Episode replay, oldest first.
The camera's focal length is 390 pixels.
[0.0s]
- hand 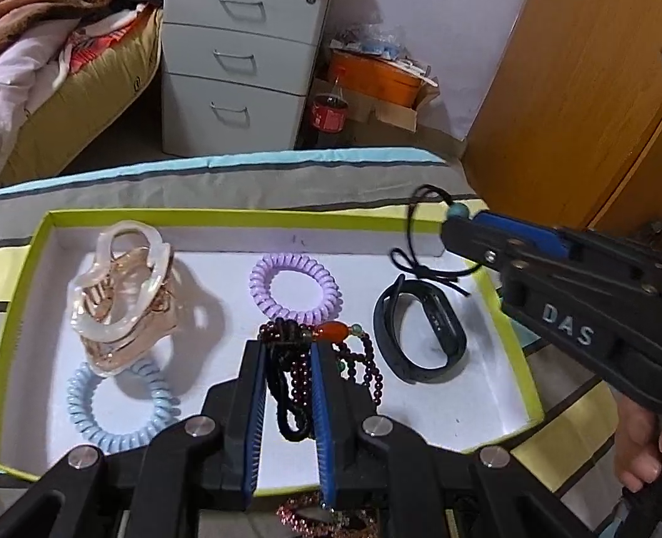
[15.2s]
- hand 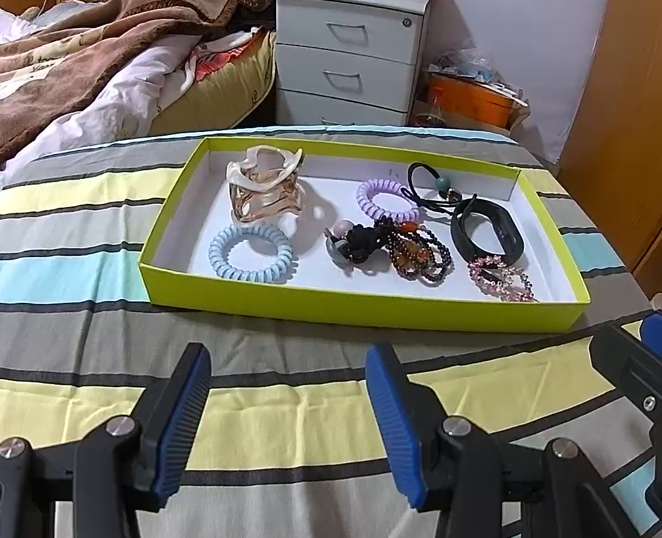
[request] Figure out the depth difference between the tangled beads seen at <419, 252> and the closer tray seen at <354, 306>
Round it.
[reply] ~5 cm
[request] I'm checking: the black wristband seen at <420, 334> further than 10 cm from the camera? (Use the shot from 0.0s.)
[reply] yes
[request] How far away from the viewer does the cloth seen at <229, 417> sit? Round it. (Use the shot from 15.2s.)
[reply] ~17 cm
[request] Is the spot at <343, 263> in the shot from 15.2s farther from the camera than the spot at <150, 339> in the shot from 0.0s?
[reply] yes
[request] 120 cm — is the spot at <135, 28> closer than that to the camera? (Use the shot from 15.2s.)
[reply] yes
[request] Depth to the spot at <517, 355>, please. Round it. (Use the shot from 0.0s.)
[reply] ~21 cm
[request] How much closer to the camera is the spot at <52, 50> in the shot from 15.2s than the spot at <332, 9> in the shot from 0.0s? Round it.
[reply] 31 cm
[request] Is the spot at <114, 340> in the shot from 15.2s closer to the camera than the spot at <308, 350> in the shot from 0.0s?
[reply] no
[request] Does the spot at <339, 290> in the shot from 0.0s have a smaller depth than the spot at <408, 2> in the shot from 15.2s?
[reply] yes
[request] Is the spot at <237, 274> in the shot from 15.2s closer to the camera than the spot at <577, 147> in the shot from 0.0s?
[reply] yes
